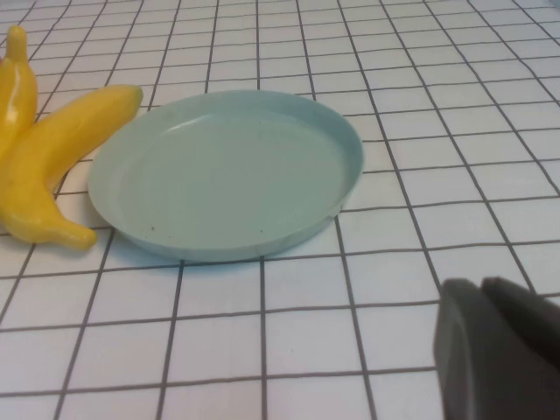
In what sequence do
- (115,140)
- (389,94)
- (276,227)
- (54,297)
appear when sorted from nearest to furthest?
(54,297)
(276,227)
(115,140)
(389,94)

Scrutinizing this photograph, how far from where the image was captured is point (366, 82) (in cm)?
47.7

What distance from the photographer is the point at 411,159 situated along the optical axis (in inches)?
15.24

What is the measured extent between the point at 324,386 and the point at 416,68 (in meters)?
0.347

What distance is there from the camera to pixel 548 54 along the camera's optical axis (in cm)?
51.2

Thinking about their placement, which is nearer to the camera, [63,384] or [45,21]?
[63,384]

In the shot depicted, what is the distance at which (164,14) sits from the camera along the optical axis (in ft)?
2.001

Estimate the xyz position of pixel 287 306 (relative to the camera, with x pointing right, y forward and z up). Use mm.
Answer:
(8, 286, -49)

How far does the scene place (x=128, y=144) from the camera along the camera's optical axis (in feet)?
1.281

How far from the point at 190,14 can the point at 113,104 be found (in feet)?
0.842

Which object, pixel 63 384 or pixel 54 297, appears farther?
pixel 54 297

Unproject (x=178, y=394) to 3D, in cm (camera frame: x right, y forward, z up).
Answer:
(-4.4, 24.8, -8.4)

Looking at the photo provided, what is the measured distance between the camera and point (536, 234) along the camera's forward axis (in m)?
0.325

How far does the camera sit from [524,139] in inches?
15.89

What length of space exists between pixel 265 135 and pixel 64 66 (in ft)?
0.772

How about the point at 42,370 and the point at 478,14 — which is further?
the point at 478,14

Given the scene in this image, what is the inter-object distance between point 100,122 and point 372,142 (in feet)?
0.672

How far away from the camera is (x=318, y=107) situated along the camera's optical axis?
409 millimetres

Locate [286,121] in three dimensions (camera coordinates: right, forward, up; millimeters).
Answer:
(11, 421, 76)

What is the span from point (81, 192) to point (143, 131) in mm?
70

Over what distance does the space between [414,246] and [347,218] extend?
0.045 meters

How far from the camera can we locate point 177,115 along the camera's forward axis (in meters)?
0.419

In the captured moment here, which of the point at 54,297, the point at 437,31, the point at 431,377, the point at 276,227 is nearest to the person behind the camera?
the point at 431,377
